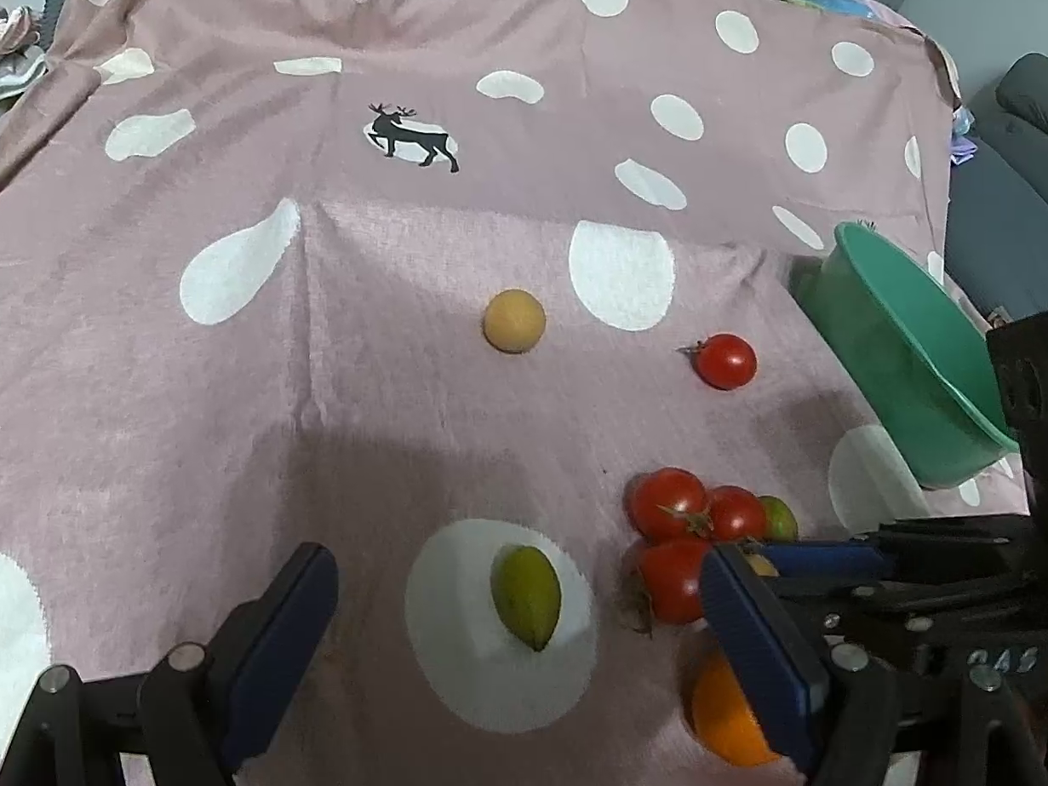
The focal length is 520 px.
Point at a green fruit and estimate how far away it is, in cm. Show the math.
Position in the image: (525, 589)
Edge pixels: (493, 596), (560, 601)
Apparent size = sqrt((560 - 493)^2 + (601 - 596)^2) = 67 px
Real size ≈ 2.0 cm
Distance = focal length * real size / apparent size = 520 * 2.0 / 67 = 15.5 cm
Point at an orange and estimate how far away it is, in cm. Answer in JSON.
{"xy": [729, 731], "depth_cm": 12.1}
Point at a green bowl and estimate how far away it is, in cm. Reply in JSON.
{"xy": [899, 335], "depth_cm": 22.2}
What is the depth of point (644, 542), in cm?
18.6
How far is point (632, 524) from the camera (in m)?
0.190
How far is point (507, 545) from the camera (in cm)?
16.7
